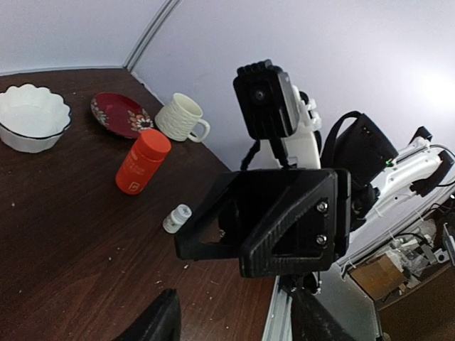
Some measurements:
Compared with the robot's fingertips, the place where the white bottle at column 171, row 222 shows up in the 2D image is higher.
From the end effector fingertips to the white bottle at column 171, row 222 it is 29.4 centimetres.
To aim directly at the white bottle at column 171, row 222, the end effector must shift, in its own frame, down.
